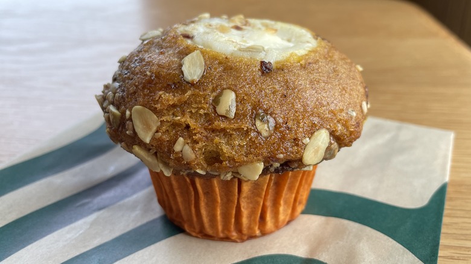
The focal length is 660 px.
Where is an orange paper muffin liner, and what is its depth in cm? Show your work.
Position in the image: (233, 204)
Endpoints: (160, 205), (307, 200)
Apparent size = √((307 − 160)² + (205 − 200)²) = 147 px
Physical size ≈ 5.5 cm
Depth = focal length × physical size ÷ apparent size = 660 × 5.5 ÷ 147 = 24.7 cm
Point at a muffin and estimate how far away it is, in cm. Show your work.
Position in the image: (233, 120)
Endpoints: (108, 127), (366, 110)
Apparent size = √((366 − 108)² + (127 − 110)²) = 259 px
Physical size ≈ 8.8 cm
Depth = focal length × physical size ÷ apparent size = 660 × 8.8 ÷ 259 = 22.4 cm
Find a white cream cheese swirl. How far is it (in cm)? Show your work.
Position in the image: (248, 37)
Endpoints: (177, 29), (316, 44)
Apparent size = √((316 − 177)² + (44 − 29)²) = 140 px
Physical size ≈ 5.1 cm
Depth = focal length × physical size ÷ apparent size = 660 × 5.1 ÷ 140 = 24.0 cm
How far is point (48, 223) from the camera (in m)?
0.245
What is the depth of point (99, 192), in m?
0.265
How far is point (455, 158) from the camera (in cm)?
29.4
